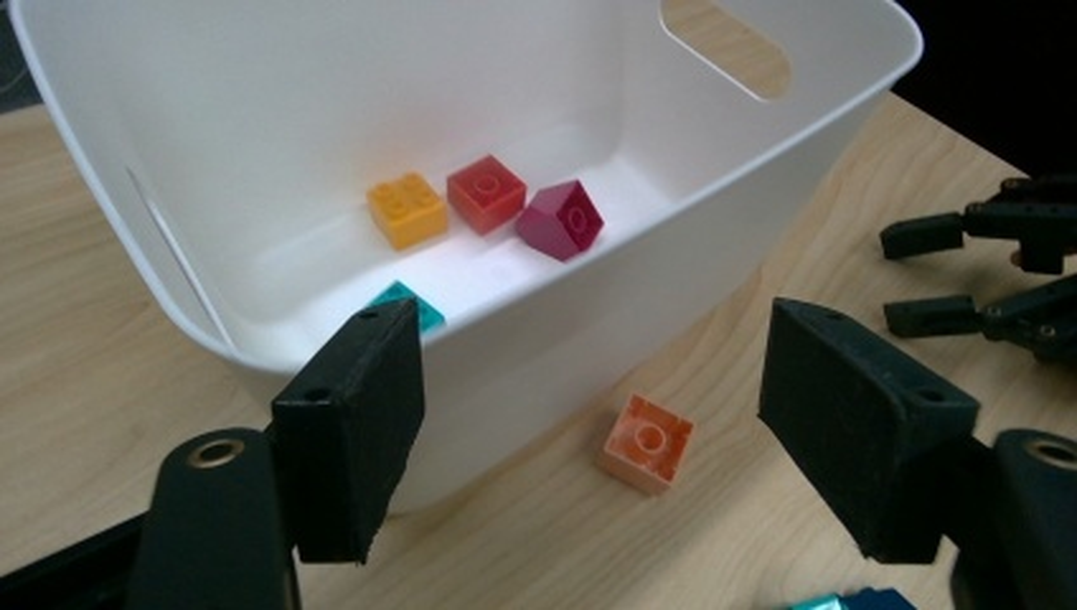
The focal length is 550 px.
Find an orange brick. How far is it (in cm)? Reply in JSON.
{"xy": [407, 212], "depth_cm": 28.3}
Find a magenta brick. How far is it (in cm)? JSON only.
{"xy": [562, 219], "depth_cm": 28.5}
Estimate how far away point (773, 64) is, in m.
0.445
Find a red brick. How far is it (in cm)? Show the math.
Position in the image: (486, 194)
Opposite edges: (461, 217), (510, 169)
Span in pixels = √((510 − 461)² + (217 − 169)²) = 69 px
Actual span ≈ 3.8 cm
Depth = focal length × actual span ÷ span in pixels = 550 × 3.8 ÷ 69 = 30.3 cm
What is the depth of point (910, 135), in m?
0.414
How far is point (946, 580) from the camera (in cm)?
23.6
